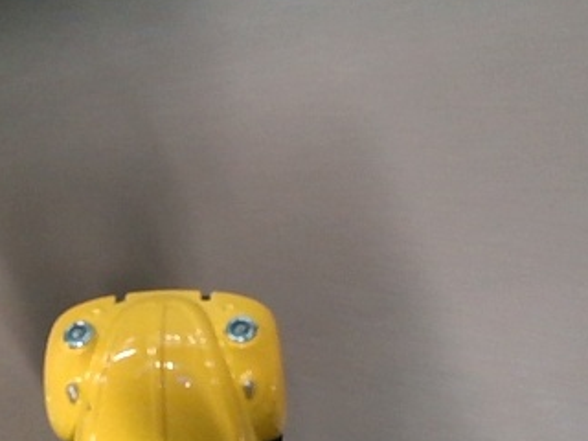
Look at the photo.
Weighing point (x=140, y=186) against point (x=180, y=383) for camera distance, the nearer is point (x=180, y=383).
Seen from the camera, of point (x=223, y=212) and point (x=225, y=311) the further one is point (x=223, y=212).
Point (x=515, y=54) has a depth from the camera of 20.8cm.
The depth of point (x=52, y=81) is 20.2cm.
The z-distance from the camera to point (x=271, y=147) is 21.0cm.
